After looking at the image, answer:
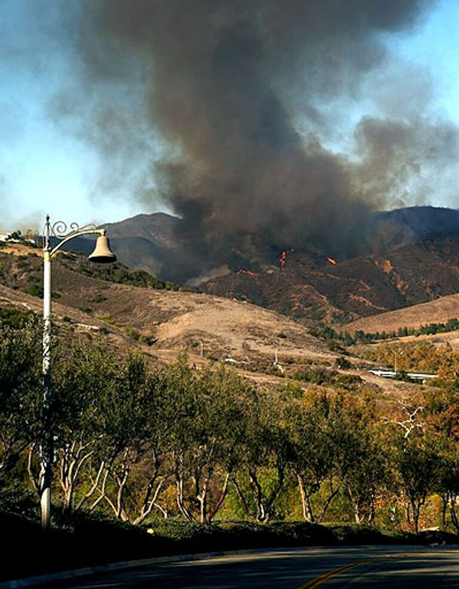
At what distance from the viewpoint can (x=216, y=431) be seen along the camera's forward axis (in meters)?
41.8

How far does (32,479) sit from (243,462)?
17.0m

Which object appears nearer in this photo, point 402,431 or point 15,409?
point 15,409

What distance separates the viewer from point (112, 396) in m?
31.3

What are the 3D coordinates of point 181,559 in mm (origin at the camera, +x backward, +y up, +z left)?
(-30719, -9152, 1641)

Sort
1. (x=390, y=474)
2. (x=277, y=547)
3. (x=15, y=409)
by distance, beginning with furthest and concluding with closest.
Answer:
(x=390, y=474), (x=277, y=547), (x=15, y=409)

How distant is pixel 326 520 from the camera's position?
71062 mm

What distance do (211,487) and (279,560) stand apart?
135ft

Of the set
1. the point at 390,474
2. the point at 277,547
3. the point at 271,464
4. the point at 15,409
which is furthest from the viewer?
the point at 390,474

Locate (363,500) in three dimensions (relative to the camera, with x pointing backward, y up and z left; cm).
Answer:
(-6275, -1456, -942)

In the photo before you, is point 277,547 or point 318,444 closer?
point 277,547

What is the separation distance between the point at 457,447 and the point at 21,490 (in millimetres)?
42666

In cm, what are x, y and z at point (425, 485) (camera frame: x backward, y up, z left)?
(-6300, -1356, -1386)

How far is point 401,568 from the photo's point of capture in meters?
26.4

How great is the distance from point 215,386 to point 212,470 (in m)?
4.35

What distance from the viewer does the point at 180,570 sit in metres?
24.8

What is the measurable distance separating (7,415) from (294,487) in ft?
158

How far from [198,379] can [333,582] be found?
25.3 metres

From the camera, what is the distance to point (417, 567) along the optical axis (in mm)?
26656

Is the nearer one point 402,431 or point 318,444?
point 318,444

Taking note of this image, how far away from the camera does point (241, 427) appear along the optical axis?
43719 mm

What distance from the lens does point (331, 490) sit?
6444 cm

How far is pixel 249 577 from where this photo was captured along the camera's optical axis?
22.2m
